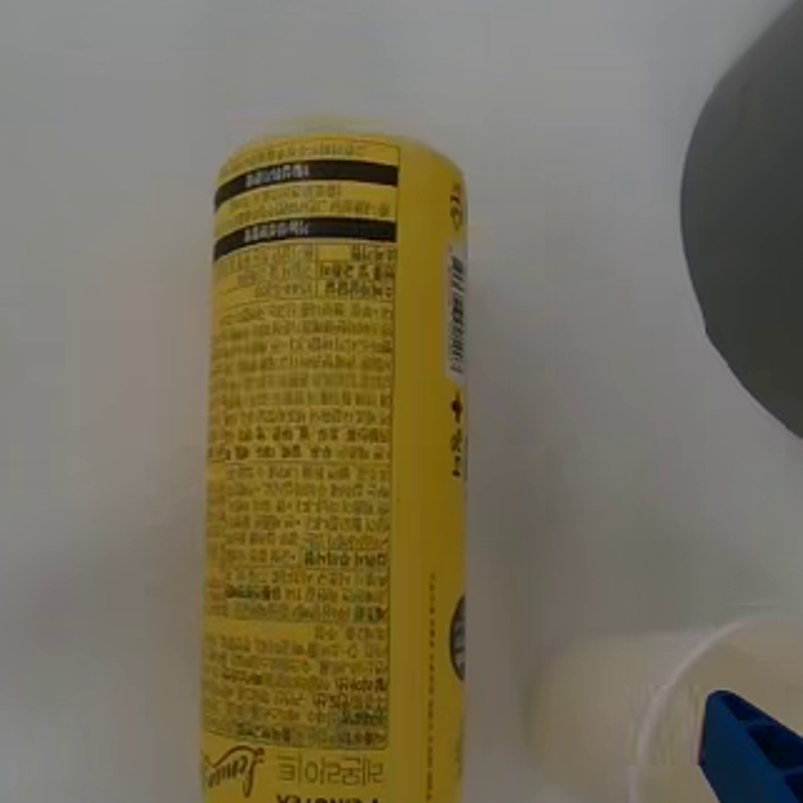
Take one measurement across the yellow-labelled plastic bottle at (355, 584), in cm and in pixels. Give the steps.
Real span ≈ 5.9 cm
Endpoints: (207, 583), (464, 586)
Span in the image = √((464 - 207)² + (586 - 583)²) = 257 px
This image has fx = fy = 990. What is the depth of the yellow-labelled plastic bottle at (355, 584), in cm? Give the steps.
Depth = focal length · real span / span in the image = 990 · 5.9 / 257 = 22.7 cm
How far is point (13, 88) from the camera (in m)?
0.270
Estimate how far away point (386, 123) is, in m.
0.291
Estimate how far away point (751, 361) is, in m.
0.293
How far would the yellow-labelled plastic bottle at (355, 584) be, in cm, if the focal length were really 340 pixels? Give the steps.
Depth = focal length · real span / span in the image = 340 · 5.9 / 257 = 7.8 cm
